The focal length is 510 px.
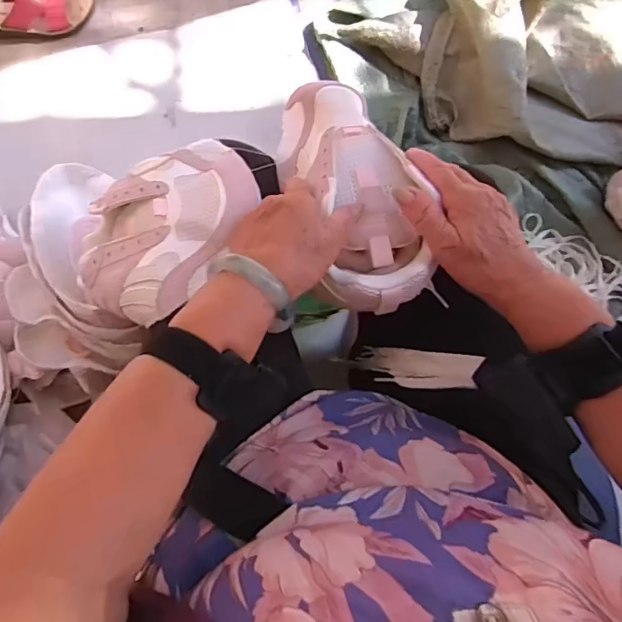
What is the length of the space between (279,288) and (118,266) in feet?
0.552

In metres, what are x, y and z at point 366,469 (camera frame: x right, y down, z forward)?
(0.034, 0.097, 0.350)

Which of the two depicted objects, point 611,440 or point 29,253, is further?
point 29,253

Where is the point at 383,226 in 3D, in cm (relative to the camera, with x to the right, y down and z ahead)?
(5.4, -6.8, 39.4)

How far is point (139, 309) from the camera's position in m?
0.416

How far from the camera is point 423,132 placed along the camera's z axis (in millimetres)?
835

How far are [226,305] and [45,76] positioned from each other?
0.775 meters

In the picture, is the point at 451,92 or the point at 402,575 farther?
the point at 451,92

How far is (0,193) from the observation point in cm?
81.2

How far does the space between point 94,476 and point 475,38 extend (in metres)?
0.808

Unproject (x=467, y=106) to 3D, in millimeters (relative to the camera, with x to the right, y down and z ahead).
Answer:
(249, -333, 802)

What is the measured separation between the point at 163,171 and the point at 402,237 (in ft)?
0.676

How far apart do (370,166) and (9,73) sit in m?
0.764

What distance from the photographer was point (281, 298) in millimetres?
325

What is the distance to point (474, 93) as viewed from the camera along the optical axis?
78.9cm

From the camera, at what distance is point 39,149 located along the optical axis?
2.699 ft

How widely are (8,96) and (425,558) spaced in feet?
3.059

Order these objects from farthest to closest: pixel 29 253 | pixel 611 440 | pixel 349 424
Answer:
pixel 29 253 → pixel 349 424 → pixel 611 440

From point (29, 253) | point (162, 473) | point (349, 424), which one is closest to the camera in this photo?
point (162, 473)

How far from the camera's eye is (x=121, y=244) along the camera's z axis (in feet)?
1.338

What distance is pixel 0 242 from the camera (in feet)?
2.215

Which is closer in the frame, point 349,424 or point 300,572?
point 300,572

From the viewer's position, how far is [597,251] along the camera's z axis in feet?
2.840
